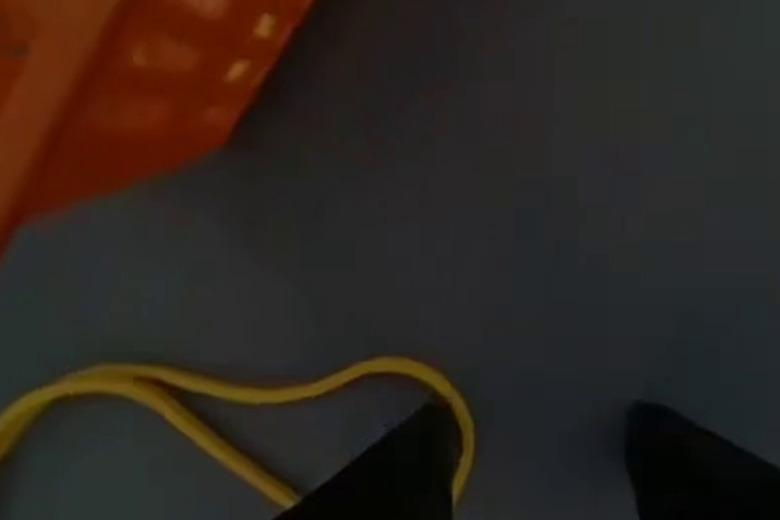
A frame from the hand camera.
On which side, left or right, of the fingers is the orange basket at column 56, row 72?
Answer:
It's left for the orange basket at column 56, row 72.
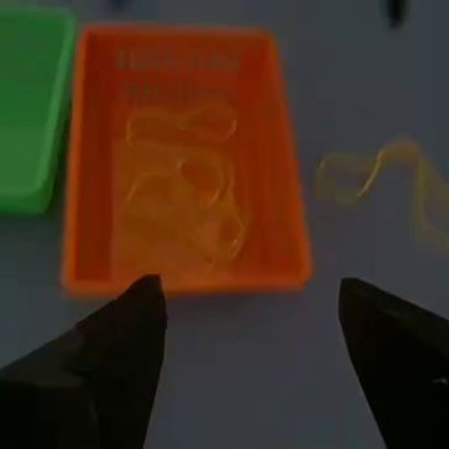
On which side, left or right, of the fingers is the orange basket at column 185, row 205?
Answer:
It's left for the orange basket at column 185, row 205.
